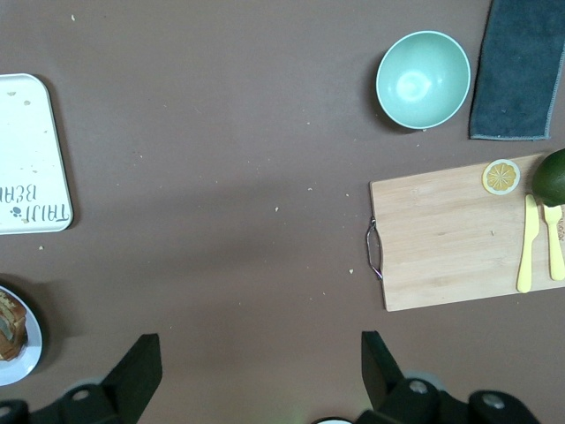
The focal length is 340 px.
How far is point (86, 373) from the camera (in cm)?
67.8
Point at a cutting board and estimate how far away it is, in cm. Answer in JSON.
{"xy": [452, 236], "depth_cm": 57.6}
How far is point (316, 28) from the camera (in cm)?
52.5
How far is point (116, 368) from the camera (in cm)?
11.9
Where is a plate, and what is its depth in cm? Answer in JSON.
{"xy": [16, 368], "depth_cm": 64.8}
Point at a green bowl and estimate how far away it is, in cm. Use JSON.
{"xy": [425, 71], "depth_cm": 52.0}
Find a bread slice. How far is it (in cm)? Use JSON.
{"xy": [16, 315], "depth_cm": 59.9}
